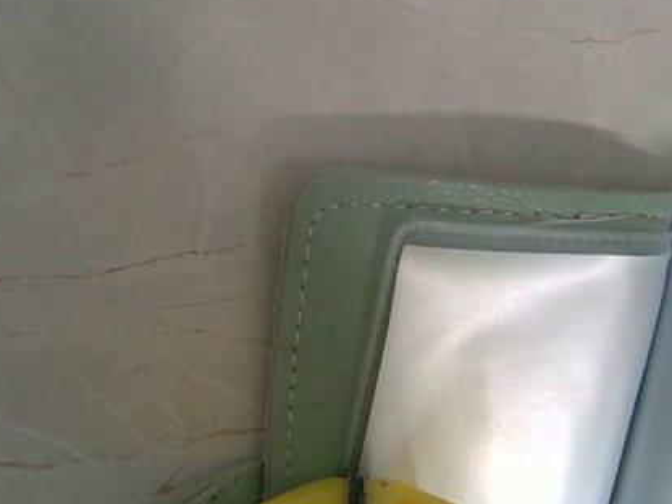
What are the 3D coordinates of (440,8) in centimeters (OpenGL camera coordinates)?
(1.4, 3.1, -8.3)

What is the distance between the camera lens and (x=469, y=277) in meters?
0.088

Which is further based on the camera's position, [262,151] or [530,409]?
[530,409]

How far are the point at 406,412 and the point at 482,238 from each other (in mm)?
27

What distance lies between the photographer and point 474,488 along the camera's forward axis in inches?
3.89

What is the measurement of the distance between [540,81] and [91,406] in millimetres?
75

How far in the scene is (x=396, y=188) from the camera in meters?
0.083

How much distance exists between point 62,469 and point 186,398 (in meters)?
0.017

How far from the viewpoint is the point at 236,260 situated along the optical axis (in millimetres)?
80

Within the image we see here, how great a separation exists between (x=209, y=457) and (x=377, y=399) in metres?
0.024

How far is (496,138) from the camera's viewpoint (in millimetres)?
91

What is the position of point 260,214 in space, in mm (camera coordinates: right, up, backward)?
(-9, 5, -80)

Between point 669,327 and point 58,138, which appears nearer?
point 58,138

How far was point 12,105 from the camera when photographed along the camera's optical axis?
67 millimetres

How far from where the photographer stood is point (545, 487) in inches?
4.09

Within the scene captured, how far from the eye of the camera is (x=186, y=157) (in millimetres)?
75

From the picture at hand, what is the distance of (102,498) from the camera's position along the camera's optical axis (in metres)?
0.081

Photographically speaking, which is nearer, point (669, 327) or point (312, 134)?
point (312, 134)

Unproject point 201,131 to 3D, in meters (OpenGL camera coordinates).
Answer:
(-0.016, 0.014, -0.075)
